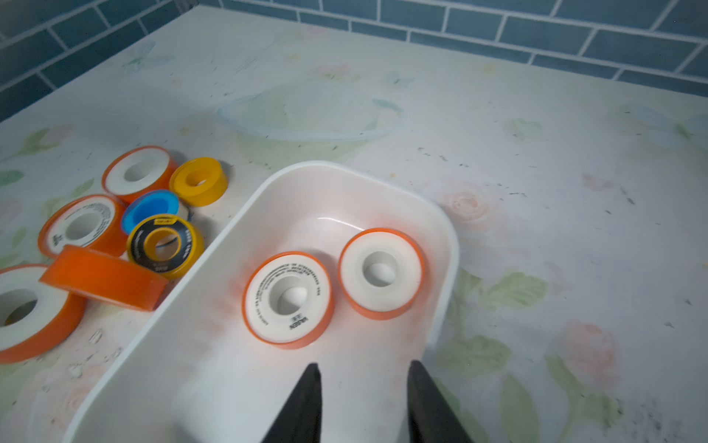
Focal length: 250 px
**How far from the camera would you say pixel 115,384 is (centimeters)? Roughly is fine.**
14 centimeters.

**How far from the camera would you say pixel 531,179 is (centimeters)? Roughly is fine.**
29 centimeters.

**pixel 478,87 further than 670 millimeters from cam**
No.

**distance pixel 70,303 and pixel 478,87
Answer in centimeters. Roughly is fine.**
54 centimeters.

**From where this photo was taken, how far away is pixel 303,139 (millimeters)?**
340 millimeters.

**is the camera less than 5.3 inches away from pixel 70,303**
No.

